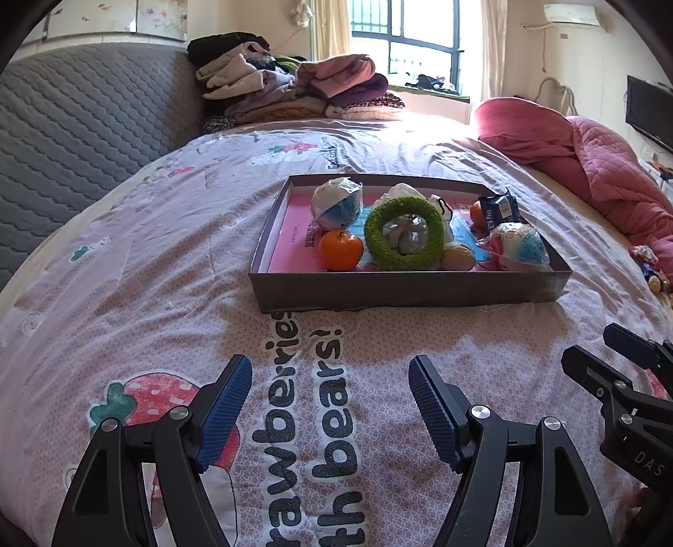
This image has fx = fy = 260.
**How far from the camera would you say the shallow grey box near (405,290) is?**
Looks like 18.8 centimeters.

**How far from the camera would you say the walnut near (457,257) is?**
Looks like 20.9 centimeters.

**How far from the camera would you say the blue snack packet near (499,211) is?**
Looks like 24.2 centimeters.

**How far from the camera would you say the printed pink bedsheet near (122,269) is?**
Looks like 22.9 centimeters.

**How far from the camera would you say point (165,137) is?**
Looks like 77.3 centimeters.

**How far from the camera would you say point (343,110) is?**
Looks like 103.3 centimeters.

